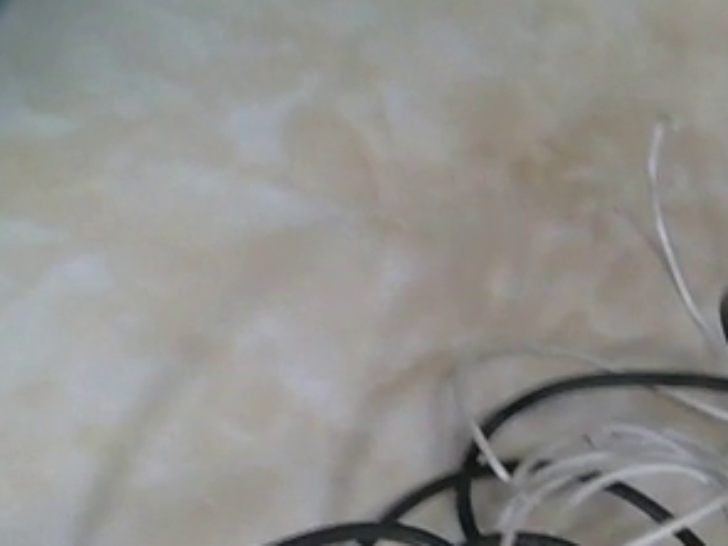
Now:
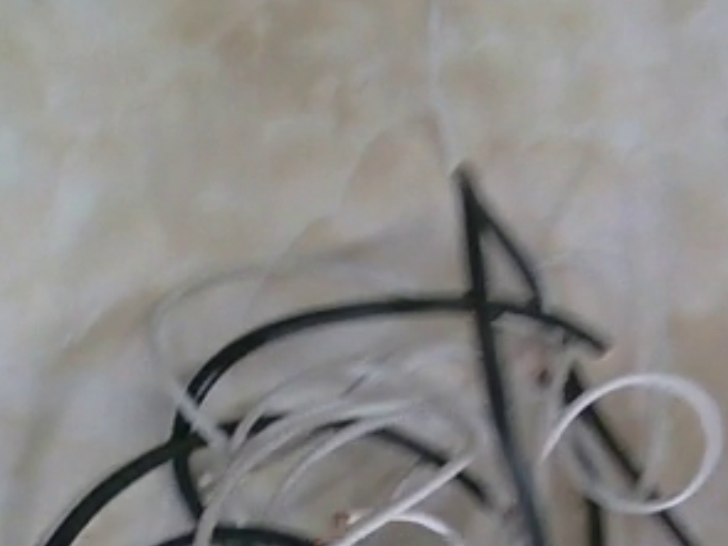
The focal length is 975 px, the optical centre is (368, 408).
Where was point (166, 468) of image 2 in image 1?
[450, 494]
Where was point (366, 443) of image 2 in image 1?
[609, 496]
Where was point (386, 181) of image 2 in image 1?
[629, 289]
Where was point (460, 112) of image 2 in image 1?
[689, 241]
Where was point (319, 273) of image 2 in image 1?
[574, 355]
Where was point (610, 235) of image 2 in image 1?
out of view
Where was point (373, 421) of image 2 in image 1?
[611, 482]
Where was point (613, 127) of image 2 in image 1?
out of view
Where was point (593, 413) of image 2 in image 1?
out of view
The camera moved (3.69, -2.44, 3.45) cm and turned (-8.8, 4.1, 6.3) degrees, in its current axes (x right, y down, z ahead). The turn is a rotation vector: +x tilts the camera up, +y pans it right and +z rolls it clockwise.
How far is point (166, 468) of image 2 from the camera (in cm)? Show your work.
Match in image 1: (450, 494)
Lens distortion: small
Corrected for the turn = (450, 494) rotated by (8.8, -4.1, -6.3) degrees = (381, 338)
Parallax in x = 381 - 166 = 215 px
Pixels from centre = 381 - 368 = 13 px
Depth = (focal length * move right - pixels from centre * move ahead) / parallax = (975 * 3.69 - 13 * 3.45) / 215 = (3597.75 - 44.85) / 215 = 3552.9 / 215 = 16.5 cm
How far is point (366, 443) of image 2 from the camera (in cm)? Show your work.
Match in image 1: (609, 496)
Lens distortion: small
Corrected for the turn = (609, 496) rotated by (8.8, -4.1, -6.3) degrees = (536, 323)
Parallax in x = 536 - 366 = 170 px
Pixels from centre = 536 - 368 = 168 px
Depth = (focal length * move right - pixels from centre * move ahead) / parallax = (975 * 3.69 - 168 * 3.45) / 170 = (3597.75 - 579.6) / 170 = 3018.15 / 170 = 17.8 cm
